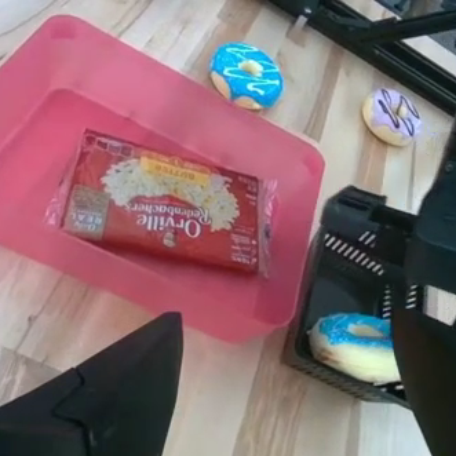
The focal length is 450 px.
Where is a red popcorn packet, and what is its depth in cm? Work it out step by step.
Position in the image: (163, 205)
Opposite edges: (64, 179), (268, 236)
Span in pixels = √((268 − 64)² + (236 − 179)²) = 212 px
Physical span ≈ 17.5 cm
Depth = focal length × physical span / span in pixels = 450 × 17.5 / 212 = 37.1 cm
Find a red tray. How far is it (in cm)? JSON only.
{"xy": [77, 83], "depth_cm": 39.9}
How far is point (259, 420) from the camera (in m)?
0.336
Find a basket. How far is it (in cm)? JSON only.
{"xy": [347, 284], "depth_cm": 43.6}
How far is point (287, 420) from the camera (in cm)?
34.6
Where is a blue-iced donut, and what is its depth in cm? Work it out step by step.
Position in the image: (245, 75)
Opposite edges: (214, 54), (278, 97)
Span in pixels = √((278 − 214)² + (97 − 54)²) = 77 px
Physical span ≈ 8.2 cm
Depth = focal length × physical span / span in pixels = 450 × 8.2 / 77 = 47.9 cm
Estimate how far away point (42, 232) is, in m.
0.276
